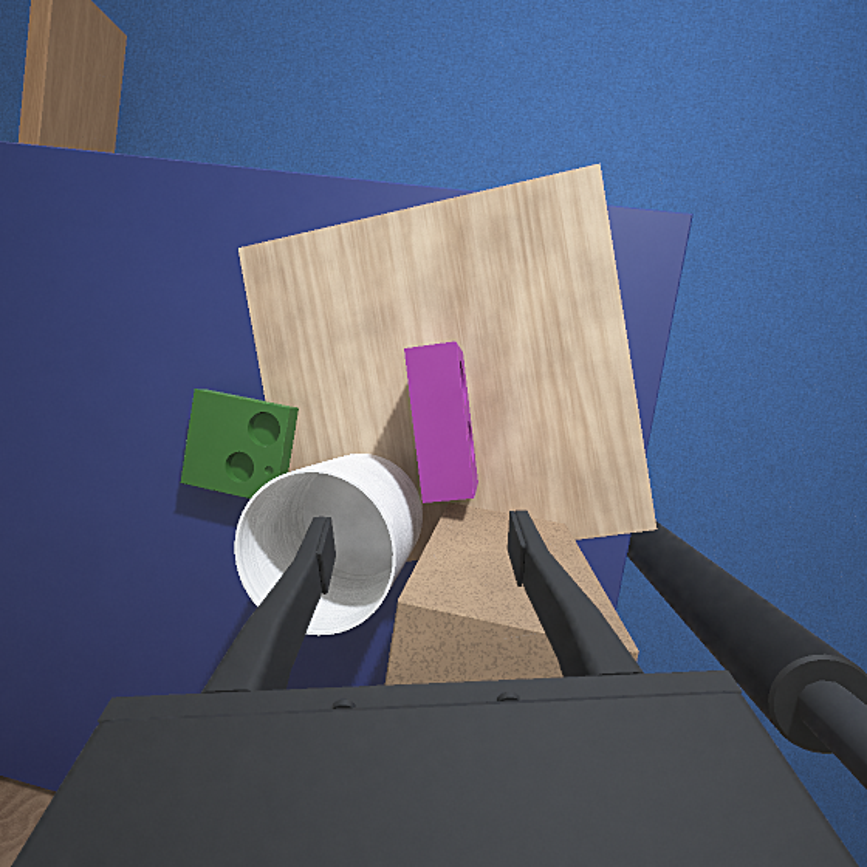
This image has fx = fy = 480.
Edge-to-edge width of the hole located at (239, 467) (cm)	3.1
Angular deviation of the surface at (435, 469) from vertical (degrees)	90
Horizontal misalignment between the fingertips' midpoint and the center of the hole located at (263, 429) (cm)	20.4
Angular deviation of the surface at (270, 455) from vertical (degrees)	90
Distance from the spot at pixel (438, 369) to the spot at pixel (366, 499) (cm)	16.3
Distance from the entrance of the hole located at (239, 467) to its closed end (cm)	1.1
